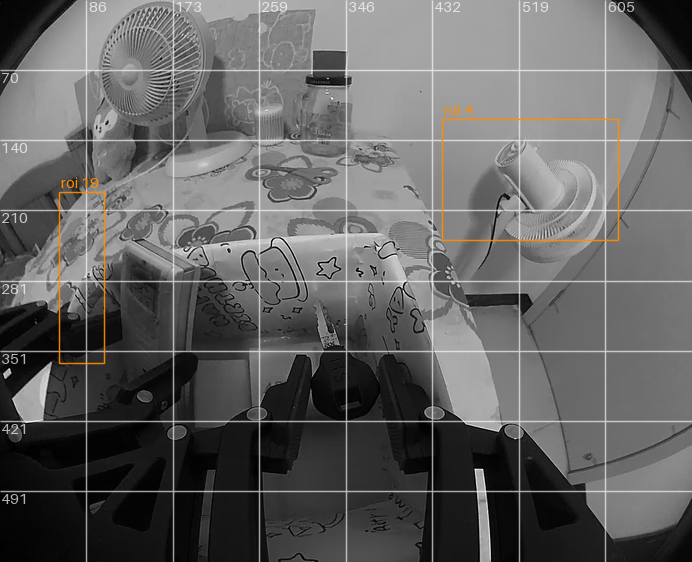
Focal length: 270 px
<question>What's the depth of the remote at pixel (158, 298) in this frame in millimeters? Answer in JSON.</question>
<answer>{"value_mm": 98}</answer>
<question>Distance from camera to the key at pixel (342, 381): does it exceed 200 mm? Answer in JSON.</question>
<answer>{"value": false}</answer>
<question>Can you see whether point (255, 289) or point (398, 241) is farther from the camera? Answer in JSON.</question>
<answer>{"value": "point (398, 241)"}</answer>
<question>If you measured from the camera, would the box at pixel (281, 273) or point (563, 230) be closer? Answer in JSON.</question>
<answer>{"value": "box at pixel (281, 273)"}</answer>
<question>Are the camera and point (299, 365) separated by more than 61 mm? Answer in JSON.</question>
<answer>{"value": true}</answer>
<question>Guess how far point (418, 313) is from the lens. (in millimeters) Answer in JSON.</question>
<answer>{"value_mm": 111}</answer>
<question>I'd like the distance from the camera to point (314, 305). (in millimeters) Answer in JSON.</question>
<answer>{"value_mm": 162}</answer>
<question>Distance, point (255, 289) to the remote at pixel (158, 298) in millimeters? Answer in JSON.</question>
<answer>{"value_mm": 59}</answer>
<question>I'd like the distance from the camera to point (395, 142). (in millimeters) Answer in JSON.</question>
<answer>{"value_mm": 518}</answer>
